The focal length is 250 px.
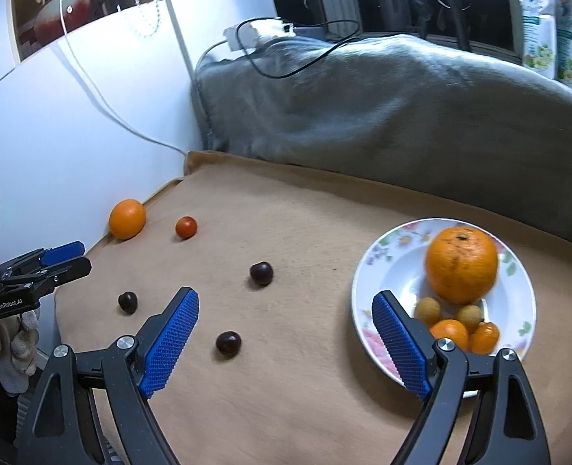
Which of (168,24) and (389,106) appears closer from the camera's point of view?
(389,106)

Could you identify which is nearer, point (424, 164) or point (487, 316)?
point (487, 316)

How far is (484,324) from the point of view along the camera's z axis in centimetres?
14.4

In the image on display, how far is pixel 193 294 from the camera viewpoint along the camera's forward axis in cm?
10.9

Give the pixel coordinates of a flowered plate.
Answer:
(375, 277)

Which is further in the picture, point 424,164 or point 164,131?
point 164,131

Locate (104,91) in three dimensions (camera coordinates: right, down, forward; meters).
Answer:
(-0.310, -0.237, 0.292)

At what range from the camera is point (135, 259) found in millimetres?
332

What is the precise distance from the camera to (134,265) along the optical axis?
32.3 cm

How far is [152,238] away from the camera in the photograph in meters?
0.361

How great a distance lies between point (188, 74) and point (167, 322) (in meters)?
0.502

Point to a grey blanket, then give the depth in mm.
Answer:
(383, 107), 234 mm

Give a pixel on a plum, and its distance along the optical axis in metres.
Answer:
(228, 342), 0.199 metres

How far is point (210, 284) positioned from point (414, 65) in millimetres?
326

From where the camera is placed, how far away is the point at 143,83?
0.343 meters

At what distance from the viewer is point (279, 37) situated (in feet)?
0.859

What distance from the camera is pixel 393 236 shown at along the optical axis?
232 millimetres

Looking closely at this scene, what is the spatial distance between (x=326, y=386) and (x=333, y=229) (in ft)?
0.582

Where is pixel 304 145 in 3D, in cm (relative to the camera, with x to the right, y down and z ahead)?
(2.6, -11.8, 32.7)

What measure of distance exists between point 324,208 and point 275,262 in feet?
0.328
